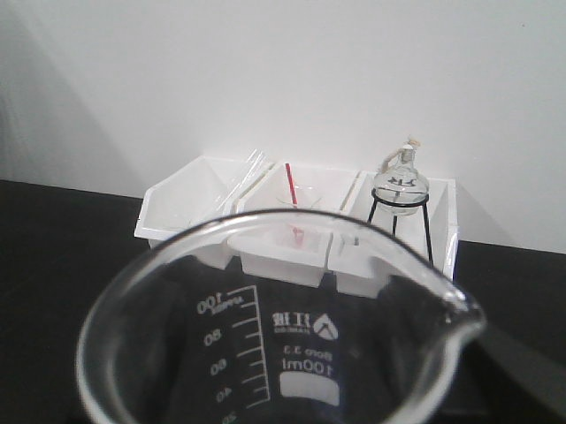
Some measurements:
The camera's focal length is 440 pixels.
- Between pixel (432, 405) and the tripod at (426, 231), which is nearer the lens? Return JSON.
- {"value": "pixel (432, 405)"}
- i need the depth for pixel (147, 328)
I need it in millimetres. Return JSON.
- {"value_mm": 101}
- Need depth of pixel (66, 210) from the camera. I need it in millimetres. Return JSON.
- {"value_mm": 901}
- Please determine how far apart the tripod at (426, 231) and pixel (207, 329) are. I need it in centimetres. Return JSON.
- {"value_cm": 55.5}
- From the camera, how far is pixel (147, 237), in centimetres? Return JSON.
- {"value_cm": 67.7}
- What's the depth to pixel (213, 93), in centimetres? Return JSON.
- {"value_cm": 80.3}
